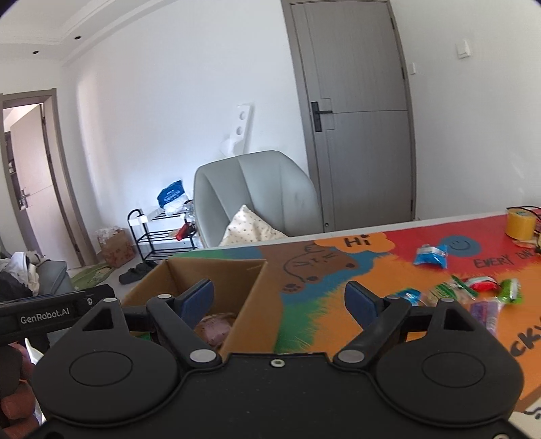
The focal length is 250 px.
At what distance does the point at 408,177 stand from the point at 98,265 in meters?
3.120

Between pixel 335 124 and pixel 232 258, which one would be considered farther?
pixel 335 124

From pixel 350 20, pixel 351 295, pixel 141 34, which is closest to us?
pixel 351 295

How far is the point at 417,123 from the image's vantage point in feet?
5.146

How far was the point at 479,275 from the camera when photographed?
1.025 feet

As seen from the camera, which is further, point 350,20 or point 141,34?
point 141,34

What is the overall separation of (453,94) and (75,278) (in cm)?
350.9

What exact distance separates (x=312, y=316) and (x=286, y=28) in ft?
6.443

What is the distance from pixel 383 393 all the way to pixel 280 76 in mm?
1953

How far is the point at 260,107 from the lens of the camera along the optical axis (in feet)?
5.731

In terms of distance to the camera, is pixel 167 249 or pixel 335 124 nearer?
pixel 335 124

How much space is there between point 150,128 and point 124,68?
0.699 metres

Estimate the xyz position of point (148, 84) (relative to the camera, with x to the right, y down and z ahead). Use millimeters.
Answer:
(-1105, -1180, 1726)

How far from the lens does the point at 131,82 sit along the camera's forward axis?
67.68 inches

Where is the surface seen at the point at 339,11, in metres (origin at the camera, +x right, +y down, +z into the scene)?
(0.468, -1.613, 1.385)

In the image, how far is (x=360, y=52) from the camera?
4.937 ft

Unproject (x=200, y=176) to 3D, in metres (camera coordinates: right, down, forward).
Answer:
(-0.280, -0.165, 0.869)

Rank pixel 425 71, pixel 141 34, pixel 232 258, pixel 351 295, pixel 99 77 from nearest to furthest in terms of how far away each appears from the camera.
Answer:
pixel 351 295 < pixel 232 258 < pixel 425 71 < pixel 141 34 < pixel 99 77

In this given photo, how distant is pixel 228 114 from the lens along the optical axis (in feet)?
5.865

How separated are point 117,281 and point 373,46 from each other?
9.382 ft

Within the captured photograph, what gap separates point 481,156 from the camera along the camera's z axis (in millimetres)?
897

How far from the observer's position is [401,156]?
176.9 centimetres

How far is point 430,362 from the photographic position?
1.88 inches
